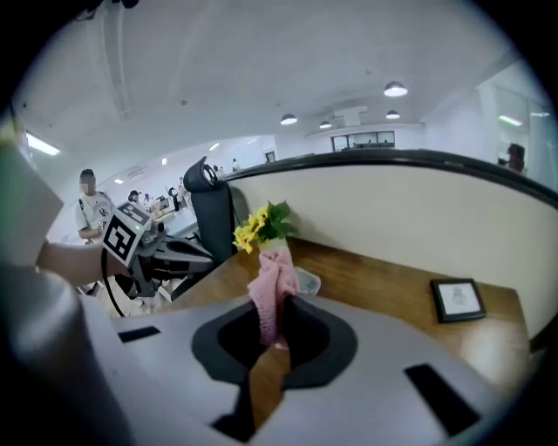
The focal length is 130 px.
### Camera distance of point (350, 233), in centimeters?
36.8

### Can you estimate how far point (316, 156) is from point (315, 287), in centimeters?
37.2

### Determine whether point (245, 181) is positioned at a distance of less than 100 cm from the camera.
Yes.

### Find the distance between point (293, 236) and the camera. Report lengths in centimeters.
54.7

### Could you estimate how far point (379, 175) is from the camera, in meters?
0.252

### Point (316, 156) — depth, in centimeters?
37.3

